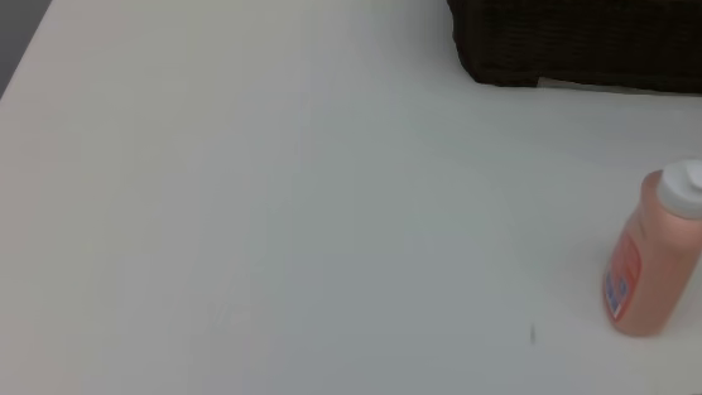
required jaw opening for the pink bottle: 37 millimeters
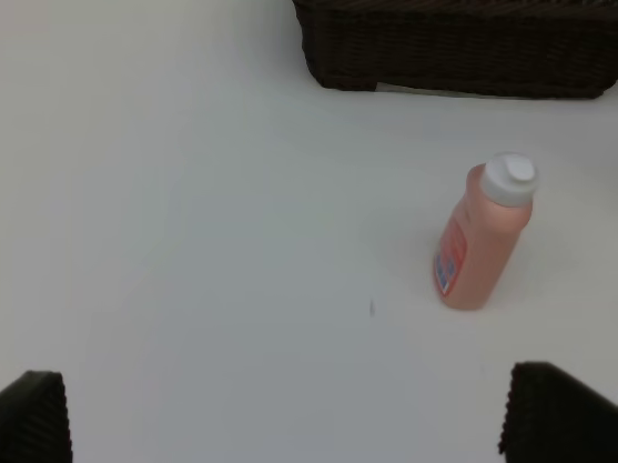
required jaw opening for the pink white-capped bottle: 39 millimeters
